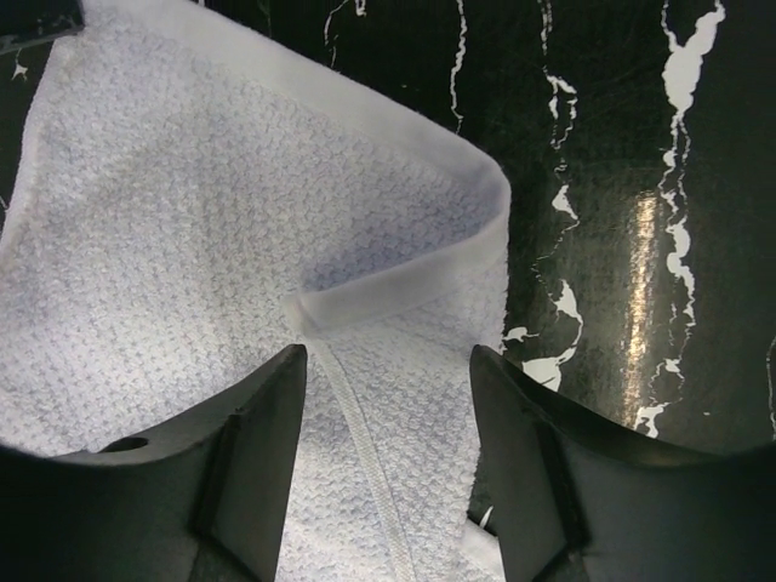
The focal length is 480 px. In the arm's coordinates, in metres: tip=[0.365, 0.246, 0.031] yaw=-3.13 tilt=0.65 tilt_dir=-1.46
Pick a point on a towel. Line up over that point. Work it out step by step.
Towel: pixel (224, 203)
Spot straight below the gripper: (391, 340)
Offset right in the image ≈ -0.055 m
Offset up in the image ≈ 0.048 m
Image right, in the arm's axes = (cos(yaw), sin(yaw)) = (cos(-3.13), sin(-3.13)) = (-1.000, -0.012)
Image up, in the arm's axes = (-sin(yaw), cos(yaw)) = (0.012, -1.000)
Move = offset right × image right + offset up × image up = -0.055 × (-1.000, -0.012) + 0.048 × (0.012, -1.000) = (0.056, -0.047) m
Goal = tip + move = (0.365, 0.246) + (0.056, -0.047) = (0.421, 0.199) m
Distance to move = √(0.056² + (-0.047)²) = 0.073 m
Already lined up (within 0.02 m)? 0.073 ≥ 0.02, so no
